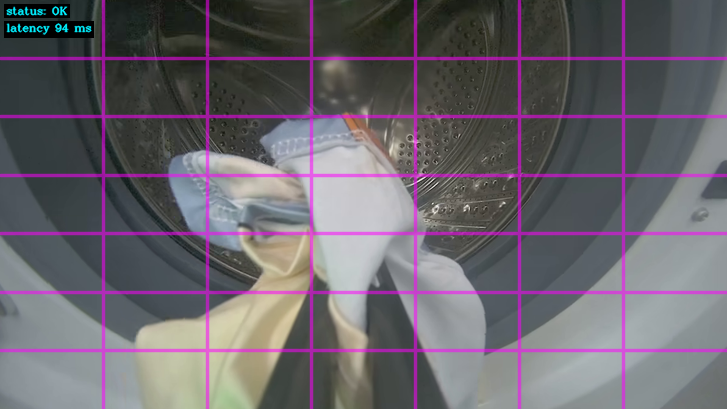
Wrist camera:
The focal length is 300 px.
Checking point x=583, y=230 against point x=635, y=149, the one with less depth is point x=635, y=149.
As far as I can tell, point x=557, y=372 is 9.0 inches from the camera.
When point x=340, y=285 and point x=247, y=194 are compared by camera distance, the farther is point x=247, y=194.
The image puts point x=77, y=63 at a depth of 5.3 inches.
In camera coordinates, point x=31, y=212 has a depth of 4.4 inches.
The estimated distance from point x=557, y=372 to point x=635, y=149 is 6.9 inches.
